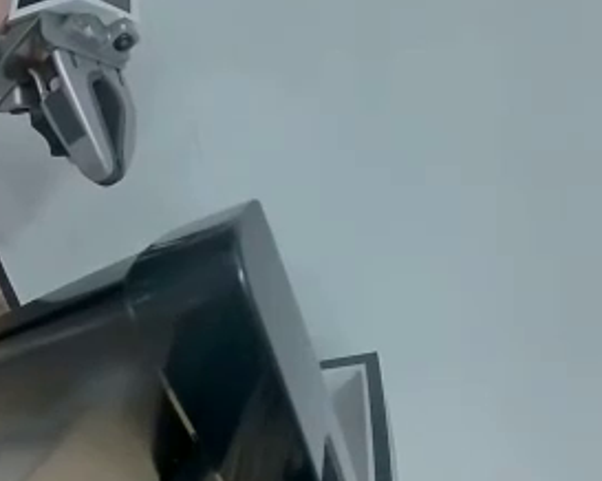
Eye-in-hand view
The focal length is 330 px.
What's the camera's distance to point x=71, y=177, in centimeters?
82.2 cm
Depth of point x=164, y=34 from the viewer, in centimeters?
72.8 cm
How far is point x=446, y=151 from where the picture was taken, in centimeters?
70.7 cm
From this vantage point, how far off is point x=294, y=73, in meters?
0.717 m
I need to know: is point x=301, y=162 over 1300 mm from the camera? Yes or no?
No
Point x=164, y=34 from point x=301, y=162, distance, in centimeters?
45.1 cm
